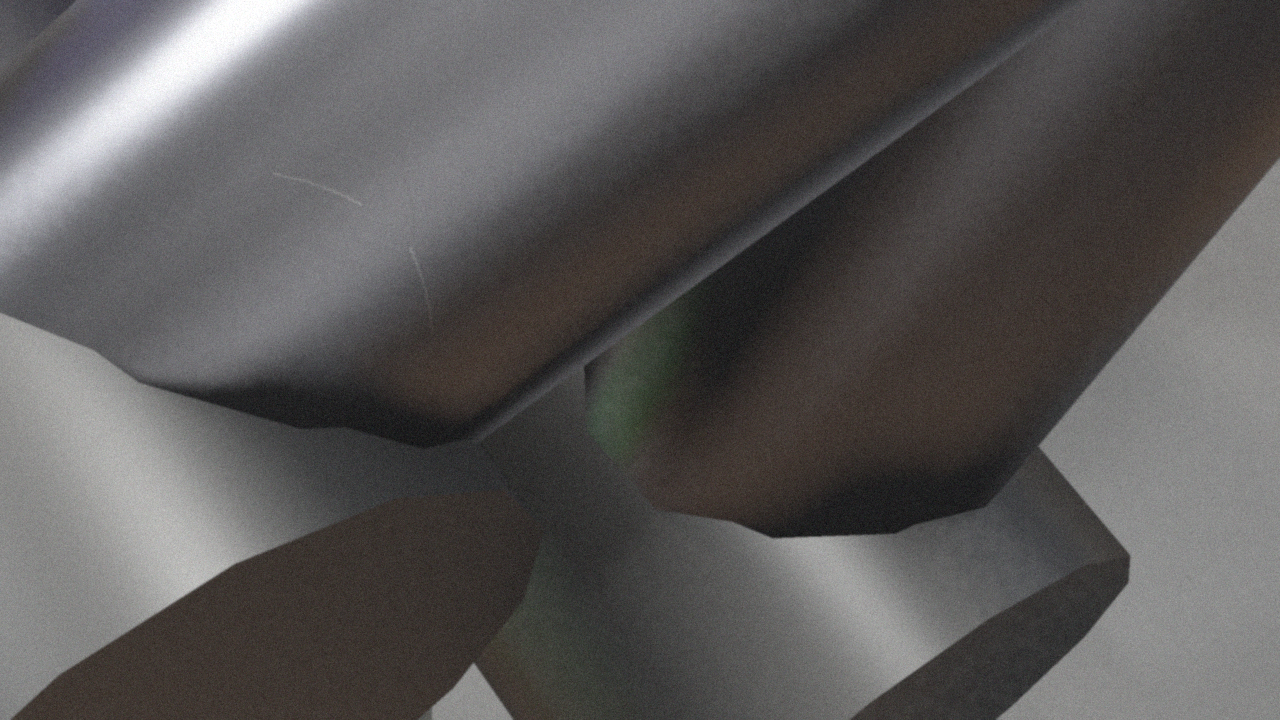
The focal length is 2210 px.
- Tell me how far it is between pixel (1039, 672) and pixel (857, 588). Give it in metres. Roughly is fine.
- It's about 0.08 metres.
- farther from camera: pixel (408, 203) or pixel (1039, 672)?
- The farther one is pixel (1039, 672).
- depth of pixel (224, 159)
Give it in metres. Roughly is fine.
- Maybe 0.24 metres.
